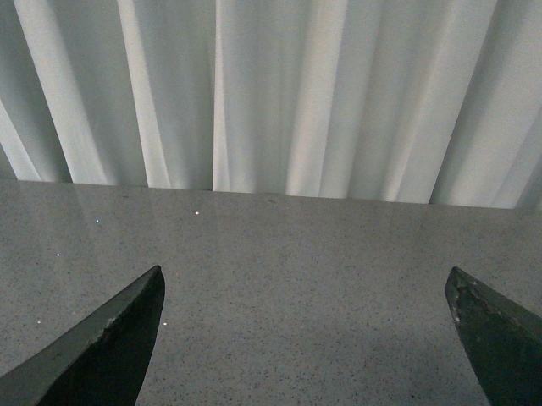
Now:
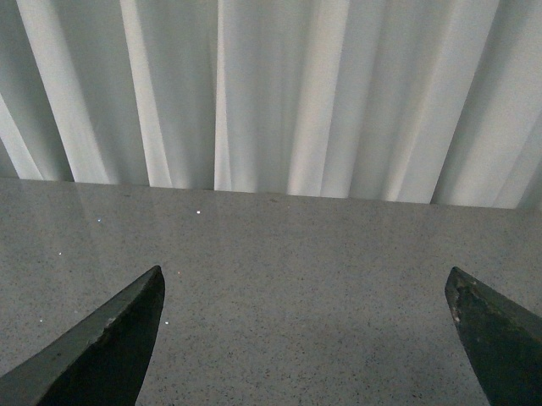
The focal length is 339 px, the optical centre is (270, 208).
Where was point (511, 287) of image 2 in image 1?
[510, 286]
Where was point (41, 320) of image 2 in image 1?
[38, 321]
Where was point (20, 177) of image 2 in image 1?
[18, 178]
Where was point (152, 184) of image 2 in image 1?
[150, 185]
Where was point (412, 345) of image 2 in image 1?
[410, 345]
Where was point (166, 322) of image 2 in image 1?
[164, 323]
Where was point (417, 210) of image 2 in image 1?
[415, 210]
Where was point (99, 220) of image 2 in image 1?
[97, 221]
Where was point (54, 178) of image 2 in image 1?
[52, 179]
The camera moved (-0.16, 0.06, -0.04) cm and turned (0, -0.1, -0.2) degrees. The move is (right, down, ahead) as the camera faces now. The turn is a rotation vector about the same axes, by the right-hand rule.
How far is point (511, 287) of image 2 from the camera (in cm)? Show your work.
Same point in image 1: (510, 286)
Lens distortion: small
With the camera's turn undone = (510, 286) rotated by (0, 0.1, 0.2) degrees = (511, 287)
Shift in x = 511 − 511 = 0 px, too small to triangulate
Depth ≈ 48.6 cm
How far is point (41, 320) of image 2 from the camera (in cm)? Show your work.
Same point in image 1: (38, 321)
Lens distortion: small
With the camera's turn undone = (38, 321) rotated by (0, 0.1, 0.2) degrees = (38, 320)
Shift in x = 38 − 41 = -3 px, too small to triangulate
Depth ≈ 40.5 cm
